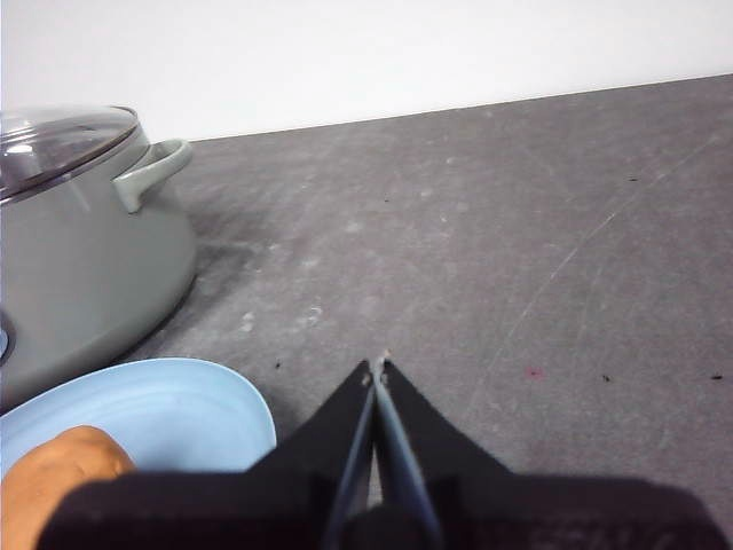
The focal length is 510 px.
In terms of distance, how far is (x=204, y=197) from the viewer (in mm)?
614

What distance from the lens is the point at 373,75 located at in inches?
28.07

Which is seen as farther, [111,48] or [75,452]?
[111,48]

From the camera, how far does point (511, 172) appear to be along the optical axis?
1.659ft

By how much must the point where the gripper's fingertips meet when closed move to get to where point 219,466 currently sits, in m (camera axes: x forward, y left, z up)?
(0.133, 0.080, -0.074)

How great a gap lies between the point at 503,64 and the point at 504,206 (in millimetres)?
308

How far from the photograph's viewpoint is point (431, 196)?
49.7 cm

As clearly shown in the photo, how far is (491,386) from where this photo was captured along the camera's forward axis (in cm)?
28.3

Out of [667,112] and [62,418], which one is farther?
[667,112]

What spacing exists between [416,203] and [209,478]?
44.7 cm

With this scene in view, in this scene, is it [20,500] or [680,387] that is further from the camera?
[680,387]

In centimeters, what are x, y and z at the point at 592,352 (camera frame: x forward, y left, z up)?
(28.9, -12.1, -4.4)

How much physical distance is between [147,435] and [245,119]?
0.603 meters

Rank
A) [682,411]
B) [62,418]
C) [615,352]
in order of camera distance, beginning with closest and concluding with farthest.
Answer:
[682,411], [615,352], [62,418]

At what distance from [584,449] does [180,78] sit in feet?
2.489

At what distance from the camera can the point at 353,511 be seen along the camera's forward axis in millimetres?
97

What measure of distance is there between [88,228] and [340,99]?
498 millimetres

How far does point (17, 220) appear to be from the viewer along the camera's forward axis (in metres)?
0.289

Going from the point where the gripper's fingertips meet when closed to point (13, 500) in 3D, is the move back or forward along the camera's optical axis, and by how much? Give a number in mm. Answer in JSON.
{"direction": "forward", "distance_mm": 70}

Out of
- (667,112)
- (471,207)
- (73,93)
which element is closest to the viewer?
(471,207)

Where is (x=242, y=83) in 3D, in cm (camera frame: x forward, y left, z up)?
(76.2, 19.6, 28.0)

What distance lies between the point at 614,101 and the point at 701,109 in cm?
10.0

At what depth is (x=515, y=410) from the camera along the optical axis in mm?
267

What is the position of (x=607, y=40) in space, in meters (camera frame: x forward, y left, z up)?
(0.625, -0.279, 0.280)

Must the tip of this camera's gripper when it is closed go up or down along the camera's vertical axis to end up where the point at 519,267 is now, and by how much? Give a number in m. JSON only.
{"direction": "up", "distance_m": 0.030}

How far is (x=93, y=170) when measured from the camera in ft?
1.046

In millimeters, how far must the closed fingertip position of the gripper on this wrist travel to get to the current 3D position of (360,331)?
213
